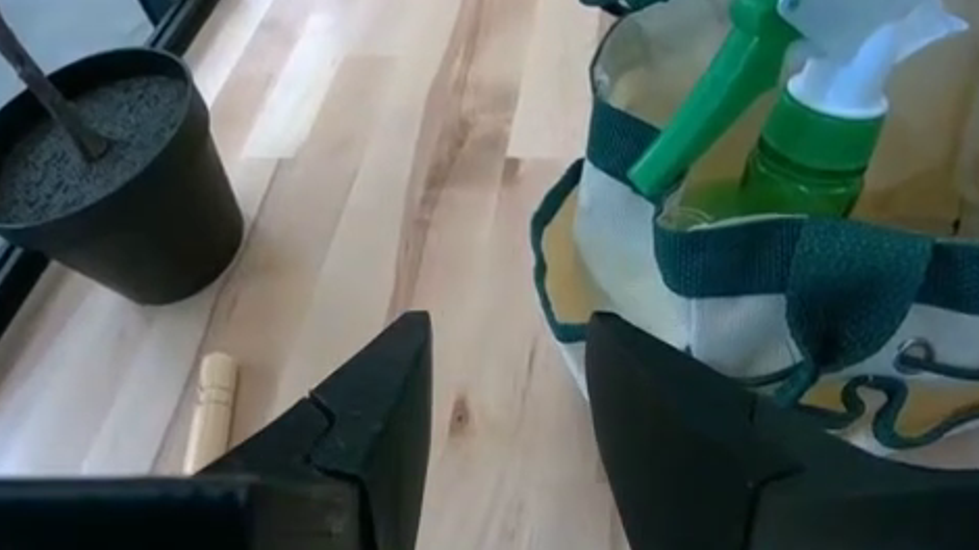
Tell me which way, left or right, the TCP should go for the bag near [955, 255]. Format: JSON
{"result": "right"}
Along the approach direction, how far must the gripper still advance to reach the bag (metres)? Format: JSON
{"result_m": 0.049}
